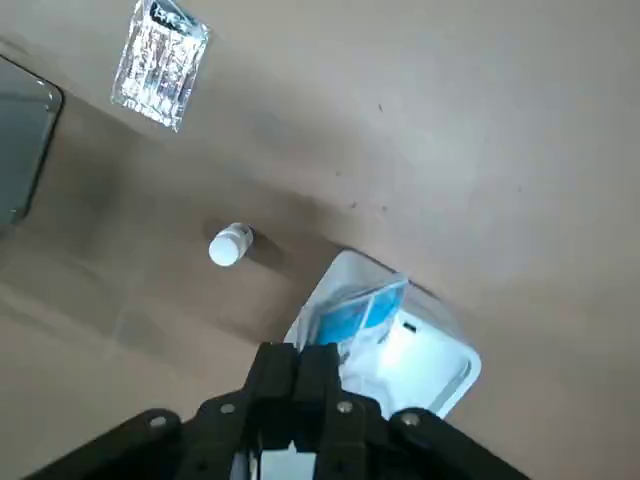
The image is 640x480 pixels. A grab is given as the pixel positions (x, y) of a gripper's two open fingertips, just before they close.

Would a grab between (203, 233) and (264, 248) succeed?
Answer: Yes

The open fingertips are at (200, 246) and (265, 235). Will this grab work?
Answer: Yes

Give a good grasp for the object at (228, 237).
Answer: [[213, 225], [251, 259]]

